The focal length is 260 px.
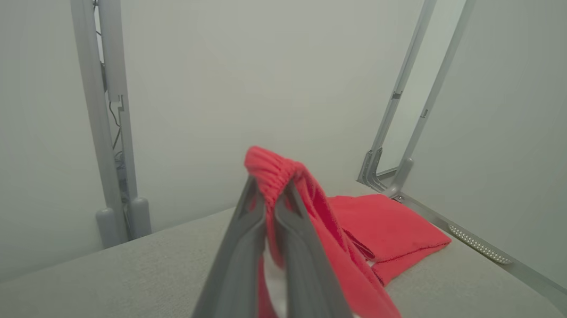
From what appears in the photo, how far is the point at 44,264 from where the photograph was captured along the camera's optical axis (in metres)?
0.53

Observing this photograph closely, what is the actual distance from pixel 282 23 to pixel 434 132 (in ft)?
2.35

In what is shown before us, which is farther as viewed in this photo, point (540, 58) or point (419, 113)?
point (419, 113)

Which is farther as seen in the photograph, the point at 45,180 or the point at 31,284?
the point at 45,180

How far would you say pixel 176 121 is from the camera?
1.923 feet

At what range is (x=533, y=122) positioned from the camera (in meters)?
0.74

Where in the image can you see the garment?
(280, 170)

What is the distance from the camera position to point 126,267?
319 millimetres

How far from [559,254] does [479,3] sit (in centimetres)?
79.0

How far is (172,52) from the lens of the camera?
515 mm

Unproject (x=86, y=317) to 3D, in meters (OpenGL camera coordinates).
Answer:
(-0.203, -0.164, -0.253)

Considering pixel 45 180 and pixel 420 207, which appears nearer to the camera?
pixel 45 180

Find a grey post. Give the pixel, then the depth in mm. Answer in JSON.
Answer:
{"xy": [92, 91], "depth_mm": 459}

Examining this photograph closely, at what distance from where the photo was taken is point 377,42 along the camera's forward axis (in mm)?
866

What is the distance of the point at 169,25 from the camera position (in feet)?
1.61

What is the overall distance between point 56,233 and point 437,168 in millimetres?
1171

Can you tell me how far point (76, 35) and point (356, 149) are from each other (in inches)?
37.61

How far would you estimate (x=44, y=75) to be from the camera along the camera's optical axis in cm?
40.5

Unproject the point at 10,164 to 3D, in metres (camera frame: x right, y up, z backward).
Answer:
(-0.480, -0.010, -0.425)
